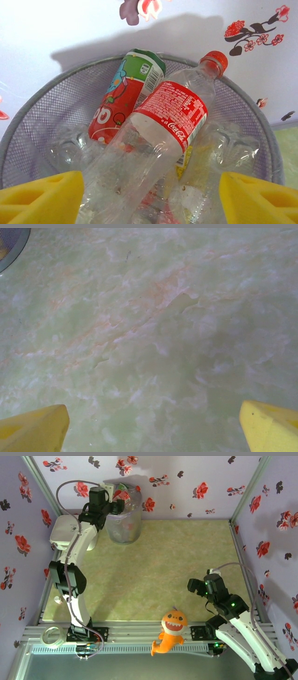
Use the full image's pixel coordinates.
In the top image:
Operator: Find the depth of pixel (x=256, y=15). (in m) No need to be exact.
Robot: approx. 0.28 meters
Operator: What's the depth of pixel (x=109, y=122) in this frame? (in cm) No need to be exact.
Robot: approx. 19 centimeters
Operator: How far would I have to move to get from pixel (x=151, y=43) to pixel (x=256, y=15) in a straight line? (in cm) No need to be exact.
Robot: approx. 17 centimeters
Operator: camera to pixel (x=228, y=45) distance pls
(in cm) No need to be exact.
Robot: approx. 31 centimeters
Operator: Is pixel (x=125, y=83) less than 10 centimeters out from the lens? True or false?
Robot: false
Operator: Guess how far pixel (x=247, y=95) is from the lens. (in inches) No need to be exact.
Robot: approx. 8 inches
